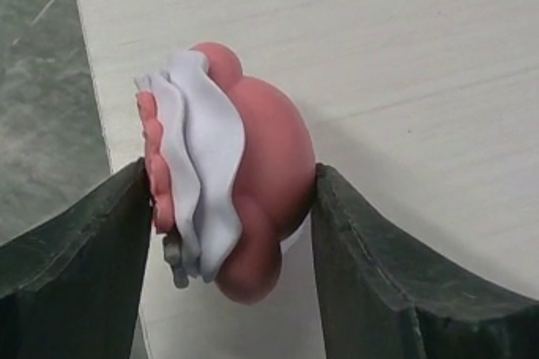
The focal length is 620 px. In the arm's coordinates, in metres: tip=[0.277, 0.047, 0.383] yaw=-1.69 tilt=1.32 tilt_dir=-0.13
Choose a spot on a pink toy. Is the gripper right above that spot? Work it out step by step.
Pink toy: at (230, 161)
Spot straight below the gripper: (229, 178)
Offset right in the image ≈ 0.000 m
Offset up in the image ≈ -0.004 m
Image right, in the arm's axes = (cos(yaw), sin(yaw)) = (cos(-1.69), sin(-1.69)) = (-0.119, -0.993)
Image up, in the arm's axes = (-sin(yaw), cos(yaw)) = (0.993, -0.119)
Move = offset right × image right + offset up × image up = 0.000 × (-0.119, -0.993) + (-0.004) × (0.993, -0.119) = (-0.004, 0.000) m
Goal = tip + move = (0.277, 0.047) + (-0.004, 0.000) = (0.273, 0.047) m
Length of the move = √((-0.004)² + 0.000²) = 0.004 m
Lined up (within 0.02 m)? 0.004 < 0.02, so yes
